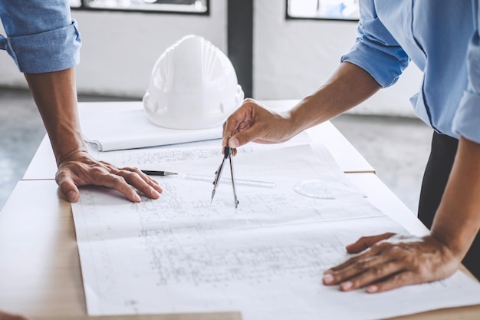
- Before I do anything, I need to know how wide the drafting compass is. Answer in centimeters. Digits only.
= 3
- How wide must the gripper open to fit around the white hard hat? Answer in centimeters. Digits only.
= 23
- how long is the thing, the shirt sleeve cuff at <46, 50>
Answer in centimeters. Digits only.
= 14
